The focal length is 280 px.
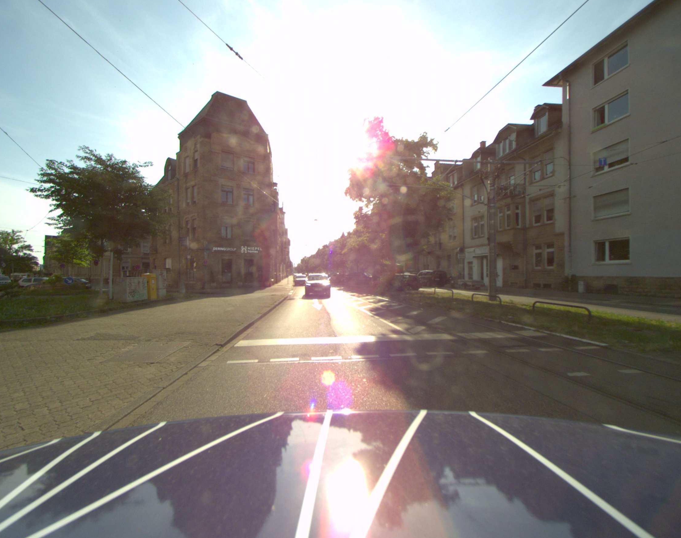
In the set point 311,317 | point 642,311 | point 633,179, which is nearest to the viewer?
point 311,317

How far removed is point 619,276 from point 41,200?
3040cm

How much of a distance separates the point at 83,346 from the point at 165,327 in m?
1.98

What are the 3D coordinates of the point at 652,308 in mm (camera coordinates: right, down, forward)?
(14605, 1874, 13622)

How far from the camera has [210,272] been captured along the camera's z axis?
27.0 metres

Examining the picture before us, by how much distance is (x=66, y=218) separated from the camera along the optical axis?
1214cm

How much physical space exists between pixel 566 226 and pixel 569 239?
3.25 feet

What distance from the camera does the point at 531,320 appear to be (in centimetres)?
906

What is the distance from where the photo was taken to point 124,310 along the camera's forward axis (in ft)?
33.6

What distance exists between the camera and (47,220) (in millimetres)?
12497

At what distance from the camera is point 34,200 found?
38.1ft

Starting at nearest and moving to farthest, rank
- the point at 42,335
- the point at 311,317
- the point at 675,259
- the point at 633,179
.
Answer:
the point at 42,335 → the point at 311,317 → the point at 675,259 → the point at 633,179

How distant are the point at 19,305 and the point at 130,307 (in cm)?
543

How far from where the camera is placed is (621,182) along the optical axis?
17263 mm

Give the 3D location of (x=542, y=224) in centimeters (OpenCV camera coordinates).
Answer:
(1583, -344, 2249)

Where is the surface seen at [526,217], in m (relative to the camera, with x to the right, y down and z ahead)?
(15.52, -4.25, 23.94)

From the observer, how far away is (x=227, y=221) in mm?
28259

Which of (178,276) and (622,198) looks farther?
(178,276)

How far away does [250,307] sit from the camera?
1234 centimetres

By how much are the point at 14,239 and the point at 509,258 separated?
7836 centimetres

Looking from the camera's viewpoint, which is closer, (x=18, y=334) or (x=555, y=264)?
(x=18, y=334)

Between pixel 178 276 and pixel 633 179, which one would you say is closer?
pixel 633 179

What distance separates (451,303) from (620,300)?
35.4ft
